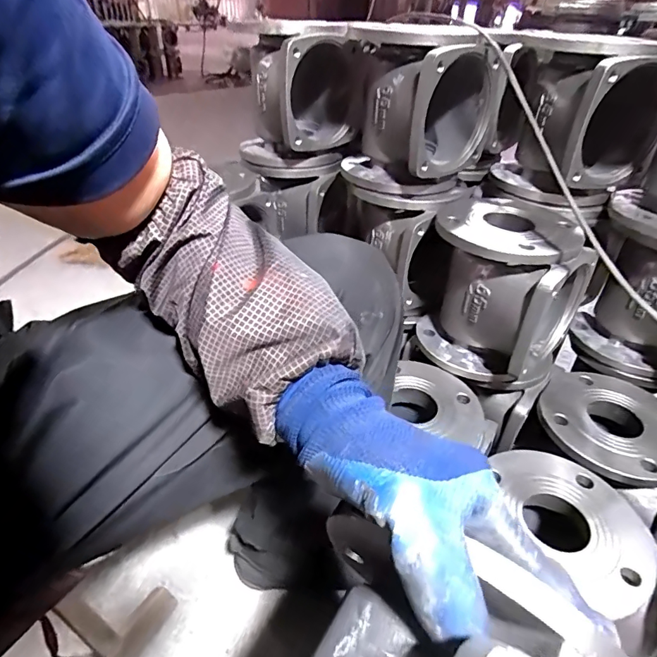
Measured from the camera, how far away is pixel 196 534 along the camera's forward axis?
25.08 inches

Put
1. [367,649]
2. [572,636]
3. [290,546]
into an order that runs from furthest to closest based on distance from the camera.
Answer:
1. [290,546]
2. [367,649]
3. [572,636]

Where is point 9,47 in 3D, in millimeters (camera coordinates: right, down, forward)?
(-117, -103, 166)

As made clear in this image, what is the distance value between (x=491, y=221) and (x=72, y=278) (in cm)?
114.9

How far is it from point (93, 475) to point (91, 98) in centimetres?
24.3

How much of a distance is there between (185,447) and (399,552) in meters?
0.196

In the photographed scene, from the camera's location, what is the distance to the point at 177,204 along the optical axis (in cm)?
28.3

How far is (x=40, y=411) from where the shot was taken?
1.039 feet

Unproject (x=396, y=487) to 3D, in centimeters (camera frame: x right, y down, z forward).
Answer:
(3.0, 6.9, 19.9)

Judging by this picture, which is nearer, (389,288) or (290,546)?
(389,288)

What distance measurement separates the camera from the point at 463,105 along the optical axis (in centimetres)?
63.1

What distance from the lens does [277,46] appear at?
651mm

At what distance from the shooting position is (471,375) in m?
0.633

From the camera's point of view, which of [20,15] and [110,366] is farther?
[110,366]

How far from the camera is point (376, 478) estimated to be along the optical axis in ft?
0.676

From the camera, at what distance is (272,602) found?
0.574 meters

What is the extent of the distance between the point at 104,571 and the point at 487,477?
0.585 m

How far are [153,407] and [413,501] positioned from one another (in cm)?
21.1

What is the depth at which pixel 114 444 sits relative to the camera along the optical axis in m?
0.323

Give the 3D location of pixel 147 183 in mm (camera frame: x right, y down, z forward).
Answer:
(-104, -84, 262)

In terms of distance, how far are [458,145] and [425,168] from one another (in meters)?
0.115

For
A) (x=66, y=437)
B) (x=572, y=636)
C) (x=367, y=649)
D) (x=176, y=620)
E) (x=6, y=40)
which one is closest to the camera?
(x=6, y=40)
